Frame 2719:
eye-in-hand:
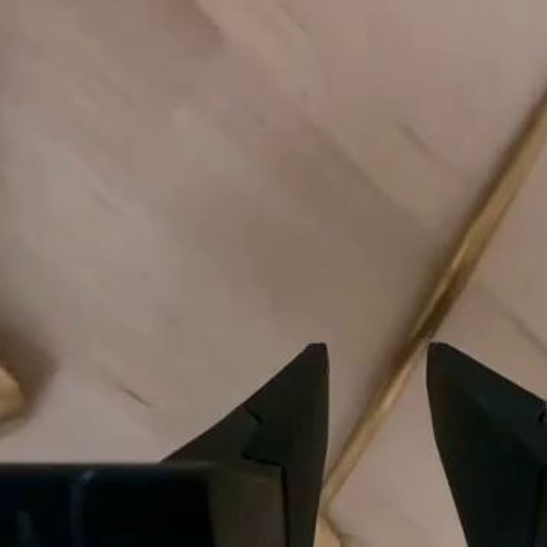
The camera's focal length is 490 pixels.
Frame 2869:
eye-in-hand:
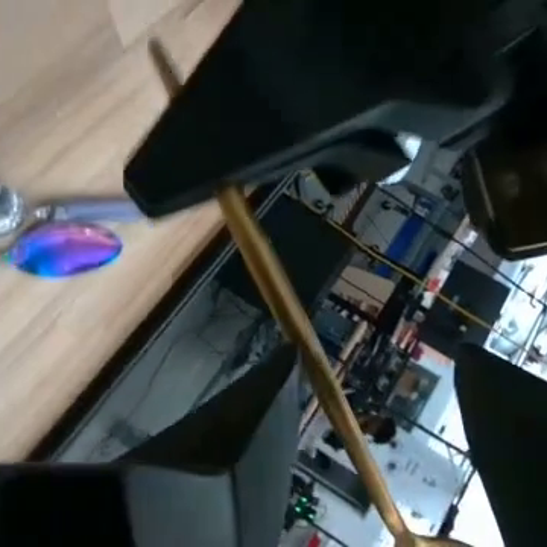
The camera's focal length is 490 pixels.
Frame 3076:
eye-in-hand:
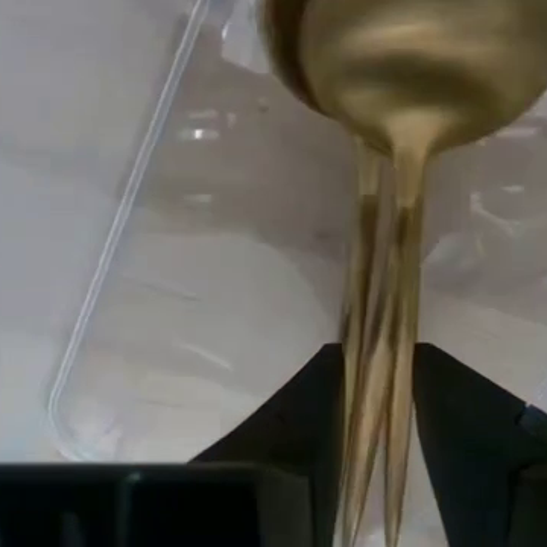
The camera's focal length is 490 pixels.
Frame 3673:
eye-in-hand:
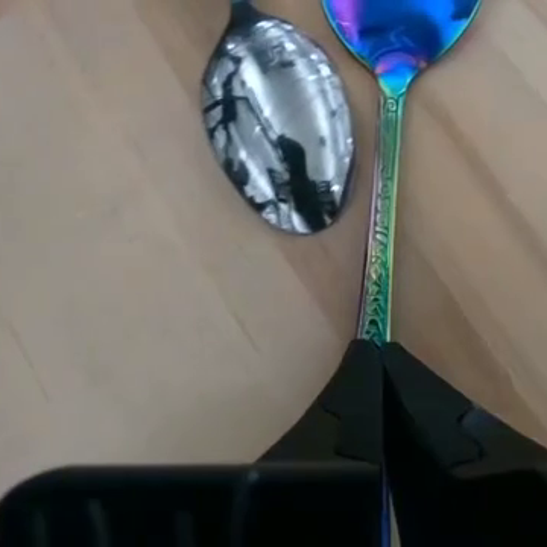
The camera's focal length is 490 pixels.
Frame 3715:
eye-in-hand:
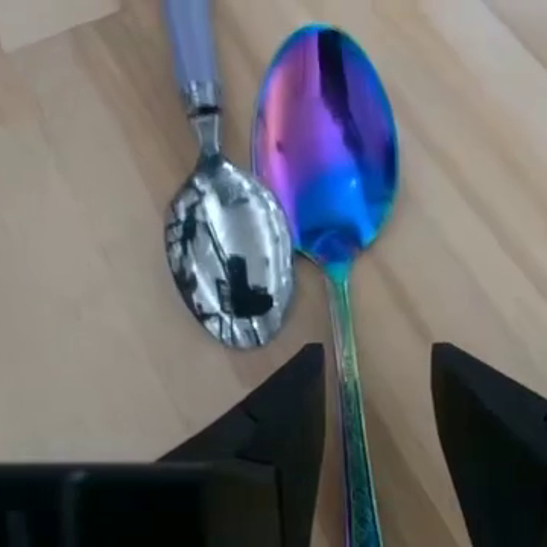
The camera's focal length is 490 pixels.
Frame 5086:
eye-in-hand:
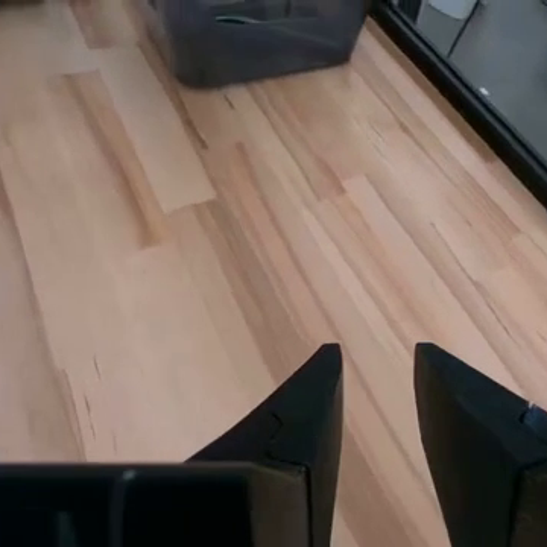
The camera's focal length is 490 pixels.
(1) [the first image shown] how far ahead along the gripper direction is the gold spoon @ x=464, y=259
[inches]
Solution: 0.9
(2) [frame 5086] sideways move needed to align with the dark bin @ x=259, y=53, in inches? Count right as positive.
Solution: -3.2
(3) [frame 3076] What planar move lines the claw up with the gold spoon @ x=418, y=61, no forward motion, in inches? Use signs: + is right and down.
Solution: (0.1, -2.4)
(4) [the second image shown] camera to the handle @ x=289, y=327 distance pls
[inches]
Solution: 4.5
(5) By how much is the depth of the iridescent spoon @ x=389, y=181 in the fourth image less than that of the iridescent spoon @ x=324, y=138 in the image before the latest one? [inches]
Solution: 1.2
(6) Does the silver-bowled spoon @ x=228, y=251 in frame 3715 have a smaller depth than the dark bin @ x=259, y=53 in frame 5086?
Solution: Yes
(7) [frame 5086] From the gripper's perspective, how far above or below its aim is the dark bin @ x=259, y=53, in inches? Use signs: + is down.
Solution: -3.5
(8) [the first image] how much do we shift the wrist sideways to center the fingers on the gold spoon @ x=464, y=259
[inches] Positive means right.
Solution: 0.8
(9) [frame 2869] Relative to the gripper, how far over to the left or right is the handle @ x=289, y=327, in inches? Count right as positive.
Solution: -0.9
